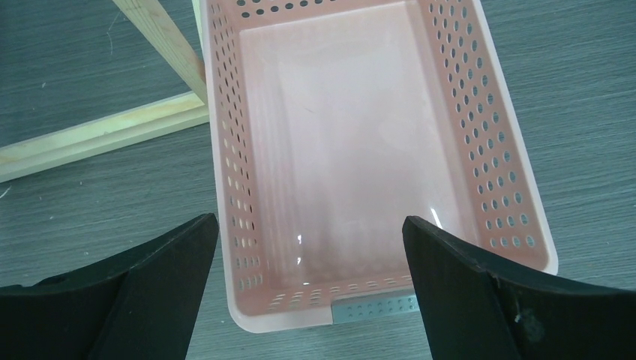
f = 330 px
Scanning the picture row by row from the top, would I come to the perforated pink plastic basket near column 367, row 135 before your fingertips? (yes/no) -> yes
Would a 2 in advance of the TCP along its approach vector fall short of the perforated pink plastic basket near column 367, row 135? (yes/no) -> yes
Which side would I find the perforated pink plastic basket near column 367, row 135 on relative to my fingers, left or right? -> right
